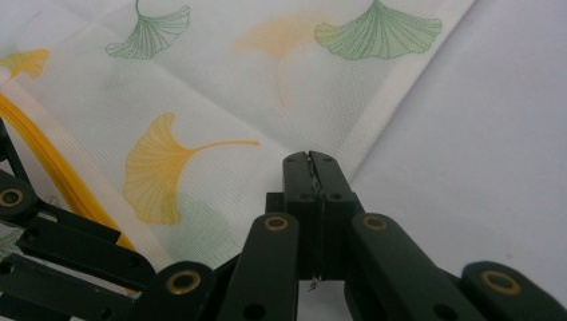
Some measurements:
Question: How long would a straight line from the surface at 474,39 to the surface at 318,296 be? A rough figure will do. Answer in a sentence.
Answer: The 3D distance between the surface at 474,39 and the surface at 318,296 comes to 13 cm.

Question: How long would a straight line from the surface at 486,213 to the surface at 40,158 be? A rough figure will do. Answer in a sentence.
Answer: The 3D distance between the surface at 486,213 and the surface at 40,158 comes to 20 cm.

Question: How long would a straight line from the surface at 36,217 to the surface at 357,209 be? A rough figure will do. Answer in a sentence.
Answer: The 3D distance between the surface at 36,217 and the surface at 357,209 comes to 9 cm.

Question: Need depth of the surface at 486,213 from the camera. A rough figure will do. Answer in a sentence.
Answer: Along the camera's viewing axis, the surface at 486,213 is 10 cm out.

